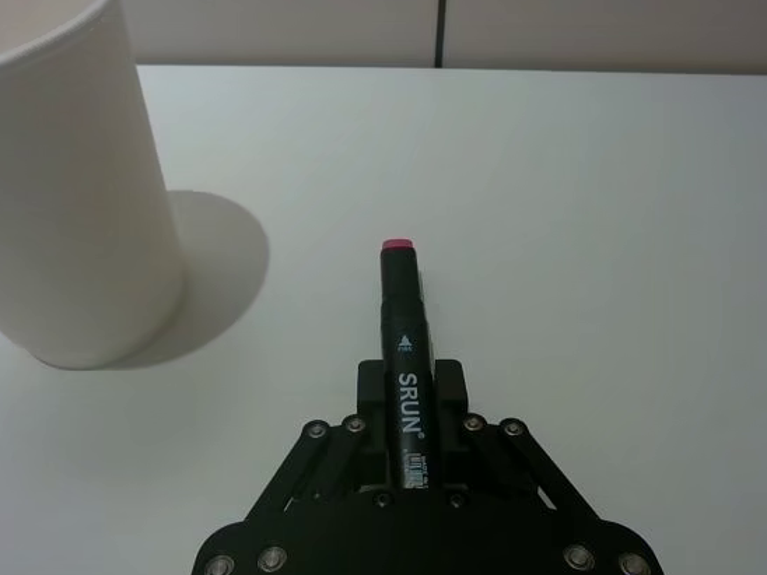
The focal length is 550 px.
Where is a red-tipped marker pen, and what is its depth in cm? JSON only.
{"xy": [414, 451], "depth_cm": 14.9}
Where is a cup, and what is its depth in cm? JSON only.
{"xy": [51, 234], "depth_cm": 14.5}
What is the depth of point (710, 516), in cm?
15.6
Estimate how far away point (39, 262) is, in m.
0.150
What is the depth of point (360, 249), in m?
0.225
